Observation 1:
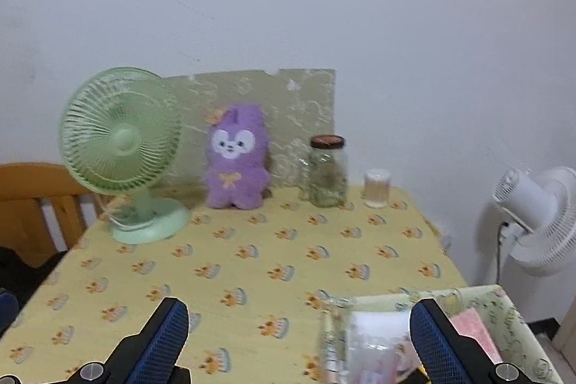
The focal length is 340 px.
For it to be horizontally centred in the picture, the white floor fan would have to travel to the left.
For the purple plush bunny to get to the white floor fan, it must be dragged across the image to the right.
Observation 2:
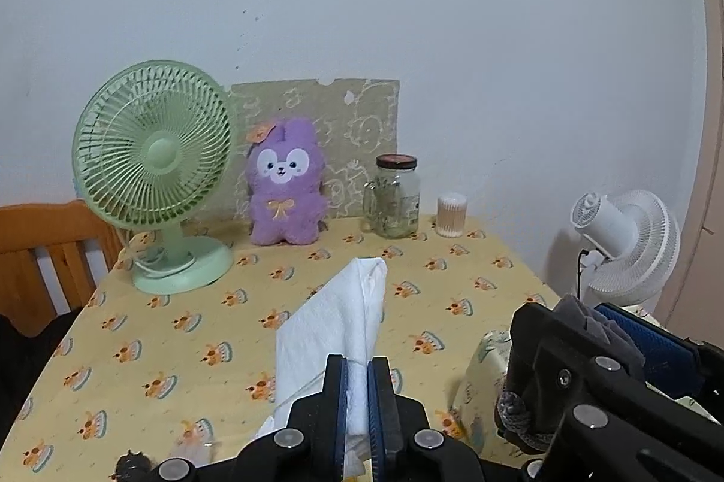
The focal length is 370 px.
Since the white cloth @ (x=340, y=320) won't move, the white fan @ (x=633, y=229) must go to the left in the image to meet it.
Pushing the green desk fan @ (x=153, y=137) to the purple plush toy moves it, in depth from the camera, farther
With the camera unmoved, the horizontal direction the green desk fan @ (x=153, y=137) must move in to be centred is right.
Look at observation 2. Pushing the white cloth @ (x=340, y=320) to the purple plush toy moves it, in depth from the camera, farther
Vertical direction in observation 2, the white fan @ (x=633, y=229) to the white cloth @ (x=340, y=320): down.
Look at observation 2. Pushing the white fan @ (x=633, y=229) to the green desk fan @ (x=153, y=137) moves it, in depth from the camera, closer
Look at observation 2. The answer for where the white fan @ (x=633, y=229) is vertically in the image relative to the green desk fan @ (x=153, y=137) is down.
